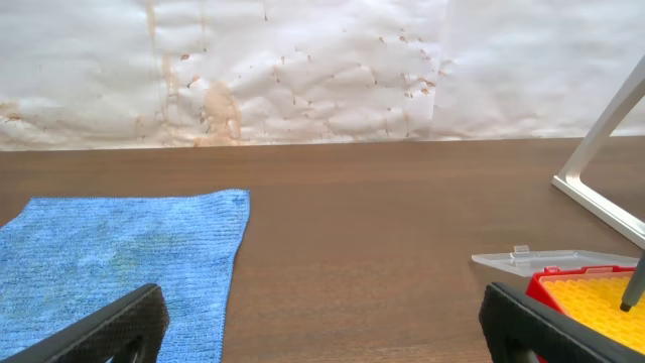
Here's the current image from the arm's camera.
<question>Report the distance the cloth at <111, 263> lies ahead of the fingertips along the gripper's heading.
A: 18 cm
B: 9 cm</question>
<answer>A</answer>
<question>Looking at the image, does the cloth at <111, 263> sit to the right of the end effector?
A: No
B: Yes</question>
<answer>A</answer>
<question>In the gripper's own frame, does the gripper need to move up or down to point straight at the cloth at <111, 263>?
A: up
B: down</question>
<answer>B</answer>
